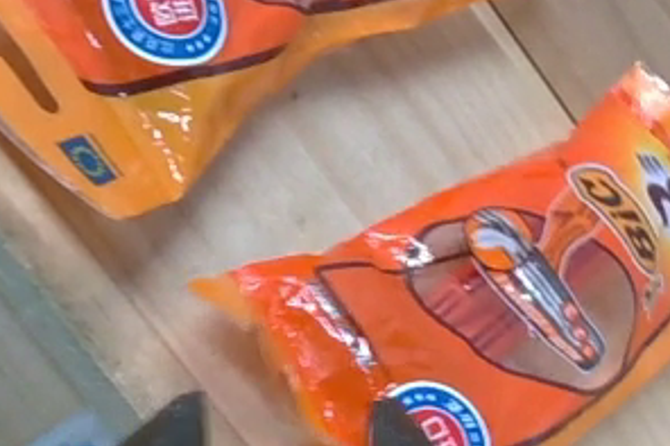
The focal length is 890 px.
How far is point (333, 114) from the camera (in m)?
0.219
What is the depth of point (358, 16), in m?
0.206
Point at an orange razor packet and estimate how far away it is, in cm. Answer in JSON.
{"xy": [526, 297], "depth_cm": 19.8}
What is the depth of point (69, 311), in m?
0.160
